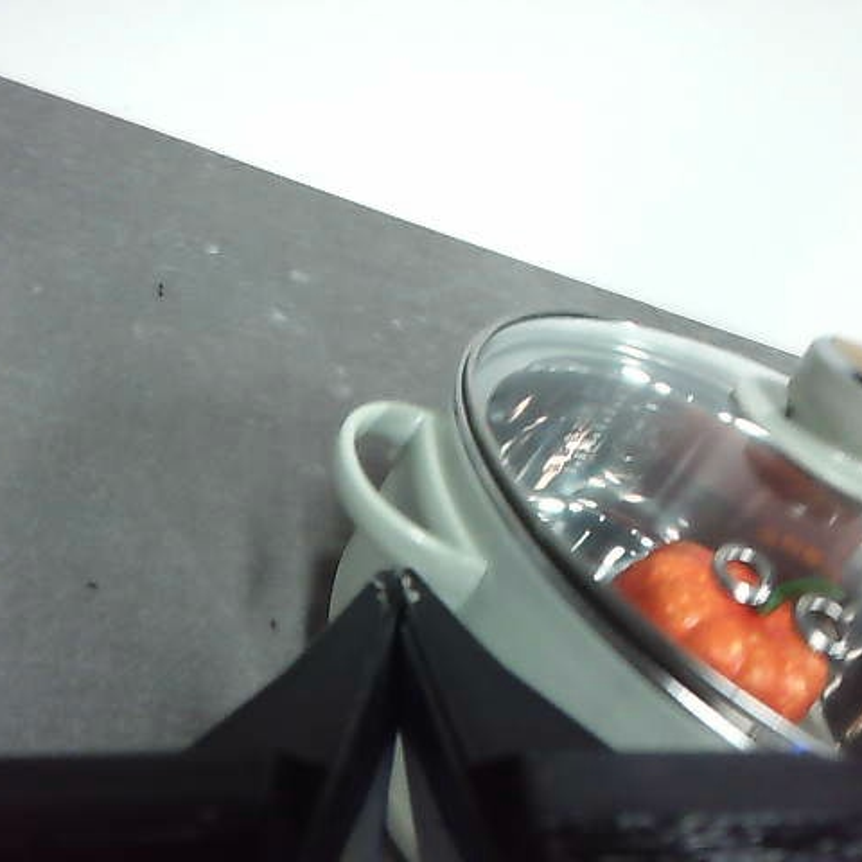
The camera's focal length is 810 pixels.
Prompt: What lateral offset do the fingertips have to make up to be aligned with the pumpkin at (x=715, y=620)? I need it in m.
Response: right: 0.11 m

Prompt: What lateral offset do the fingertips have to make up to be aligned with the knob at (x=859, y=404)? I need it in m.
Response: right: 0.14 m

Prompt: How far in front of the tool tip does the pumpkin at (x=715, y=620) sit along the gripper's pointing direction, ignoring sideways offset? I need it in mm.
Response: 129 mm

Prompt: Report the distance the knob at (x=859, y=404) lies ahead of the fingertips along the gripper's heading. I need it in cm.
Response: 12 cm

